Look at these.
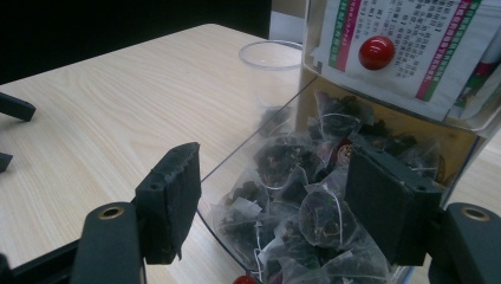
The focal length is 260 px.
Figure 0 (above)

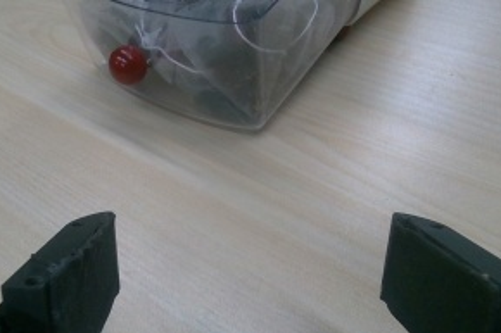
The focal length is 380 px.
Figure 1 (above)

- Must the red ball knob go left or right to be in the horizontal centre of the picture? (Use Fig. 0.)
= left
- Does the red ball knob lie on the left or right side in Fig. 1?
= left
